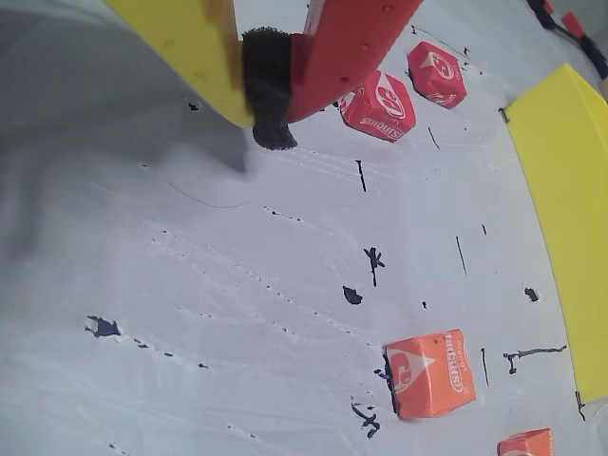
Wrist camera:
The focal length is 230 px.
<question>Can you tell how far the point at (28,383) is from the camera? Use a full sentence.</question>
<answer>The z-distance from the camera to the point at (28,383) is 14.5 cm.</answer>
